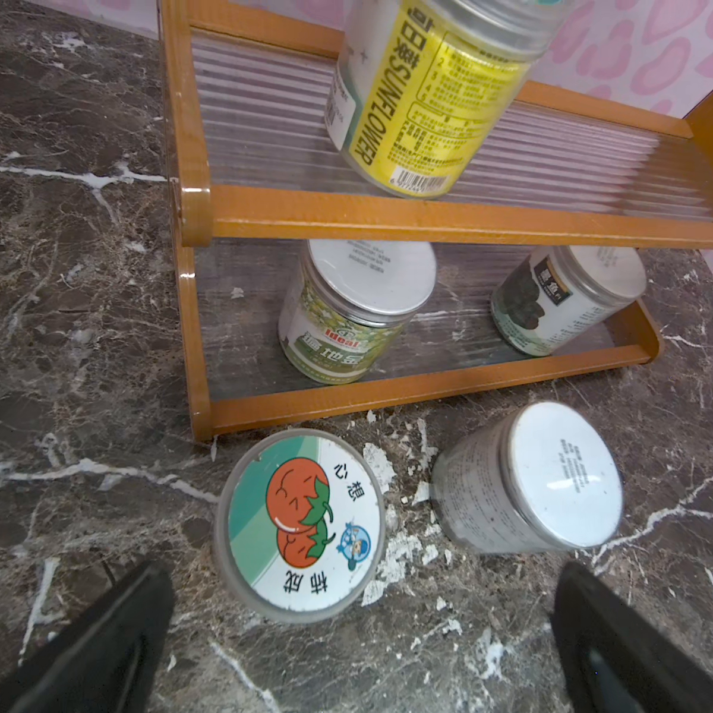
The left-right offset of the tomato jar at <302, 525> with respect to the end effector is 3 cm left.
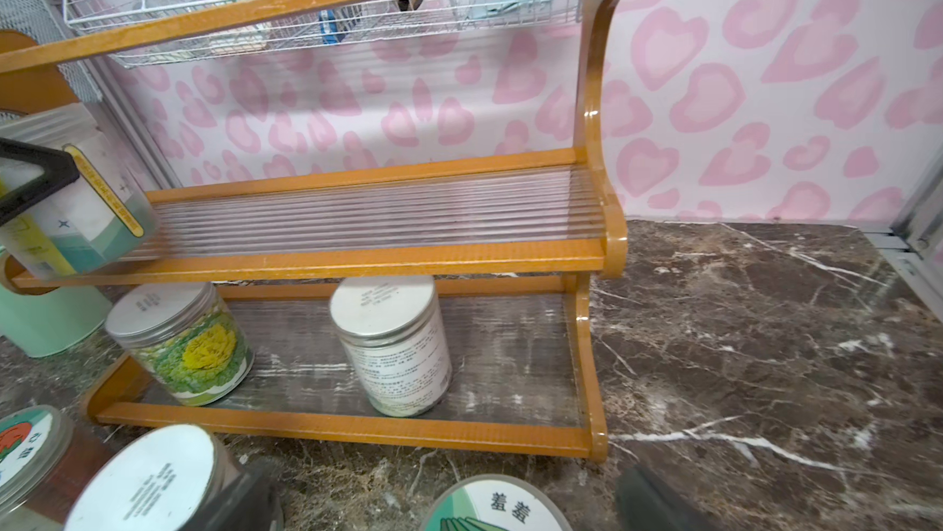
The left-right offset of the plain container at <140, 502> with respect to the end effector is 18 cm left.
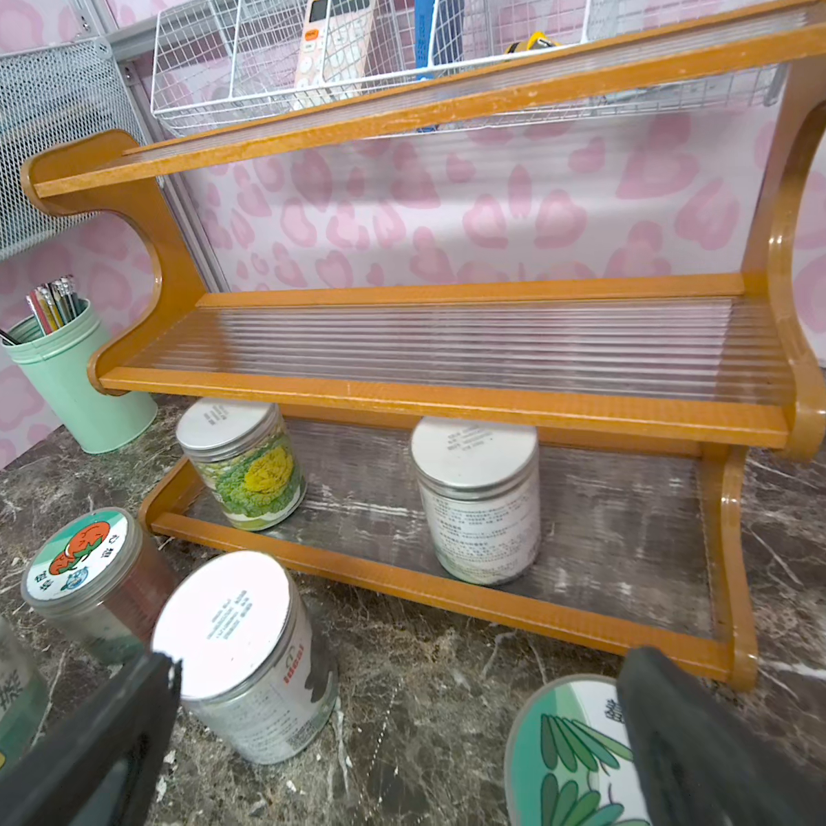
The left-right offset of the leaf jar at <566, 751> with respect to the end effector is 8 cm right.
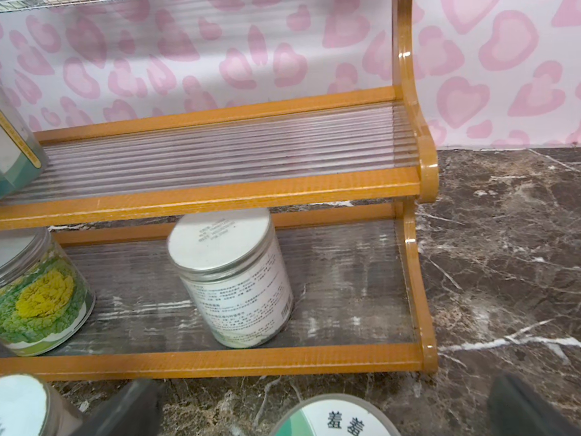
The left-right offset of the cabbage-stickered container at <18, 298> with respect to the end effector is 27 cm left.
